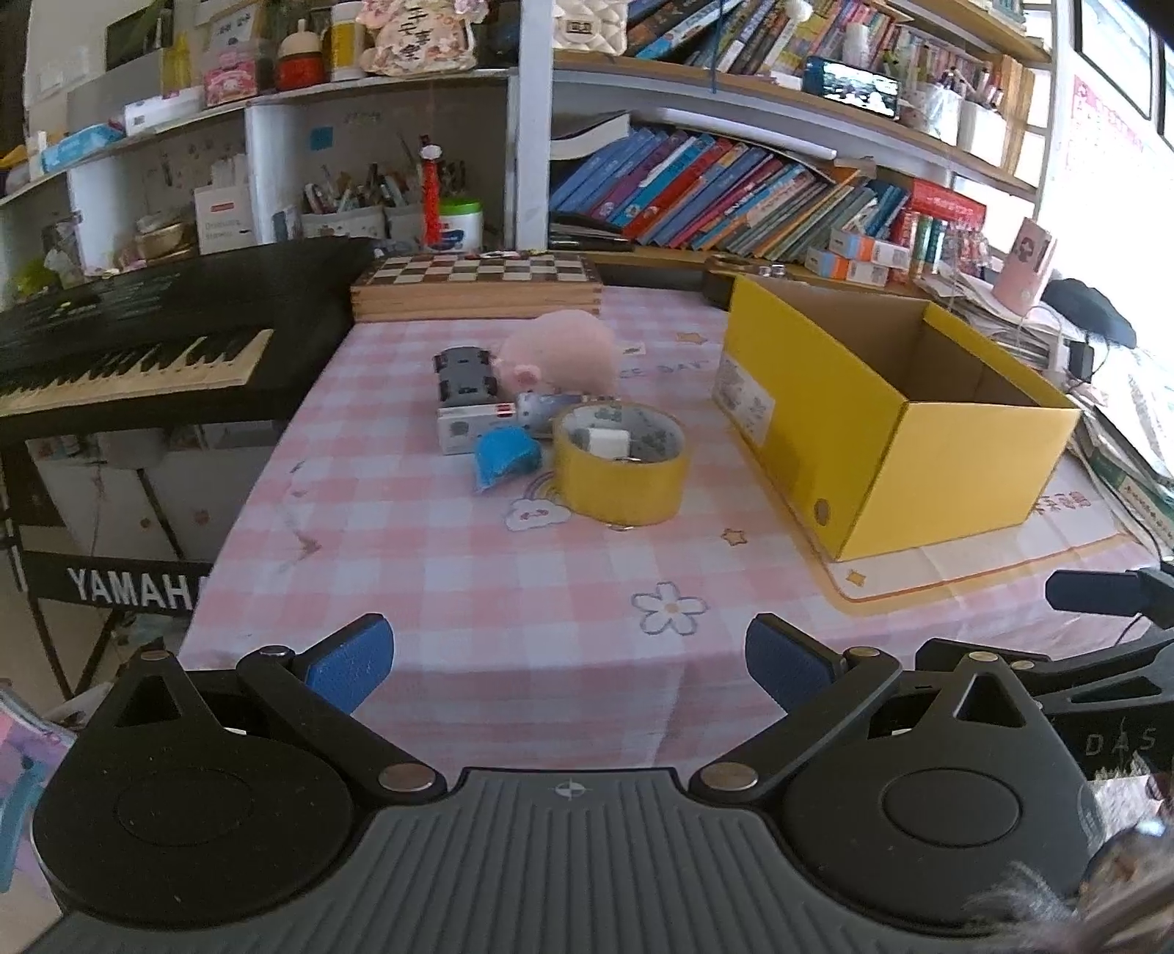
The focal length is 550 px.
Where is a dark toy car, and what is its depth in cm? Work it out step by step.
Position in the image: (463, 373)
Edges: (437, 379), (493, 372)
Size in the image = √((493 - 437)² + (379 - 372)²) = 56 px
Physical size ≈ 4.2 cm
Distance = focal length × physical size / size in the image = 550 × 4.2 / 56 = 41.2 cm
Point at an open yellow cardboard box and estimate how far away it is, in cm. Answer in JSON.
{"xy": [891, 412], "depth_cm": 25.6}
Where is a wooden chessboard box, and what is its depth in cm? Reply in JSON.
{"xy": [478, 285], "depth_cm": 57.5}
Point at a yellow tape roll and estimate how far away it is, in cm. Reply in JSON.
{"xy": [621, 464], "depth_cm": 31.7}
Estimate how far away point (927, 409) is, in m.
0.25
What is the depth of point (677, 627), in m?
0.28
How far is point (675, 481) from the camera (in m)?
0.33
